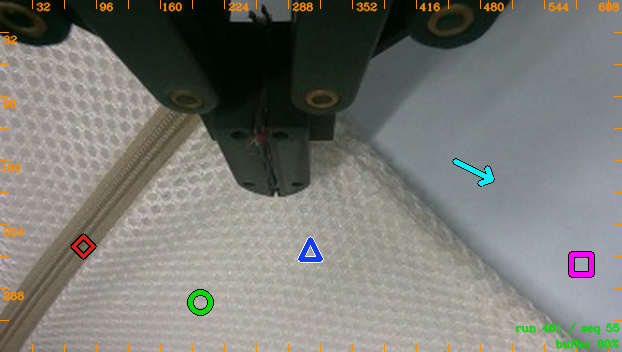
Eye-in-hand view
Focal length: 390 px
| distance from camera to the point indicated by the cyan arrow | 4.0 in |
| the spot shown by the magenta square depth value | 4.1 in |
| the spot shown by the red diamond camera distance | 5.1 in |
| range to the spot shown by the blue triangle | 4.6 in |
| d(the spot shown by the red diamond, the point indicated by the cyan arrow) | 5.1 in |
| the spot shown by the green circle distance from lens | 5.2 in |
